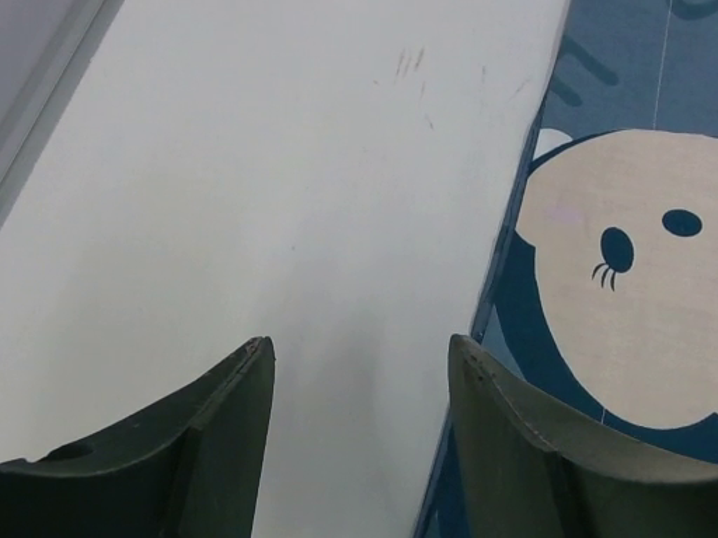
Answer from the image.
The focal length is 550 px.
> checking depth order, pixel 300,534 or pixel 424,317 nearer the camera?
Pixel 300,534 is the nearer one.
> Pixel 300,534 from pixel 526,220, distance? (Unit: centimeters)
Estimated: 15.2 centimeters.
> Please identify which of pixel 428,109 and pixel 441,491 is nearest the camera.
Pixel 441,491 is nearer the lens.
> Tell me the distance from the camera to pixel 526,220. (Unit: centimeters)
Roughly 23.3 centimeters.
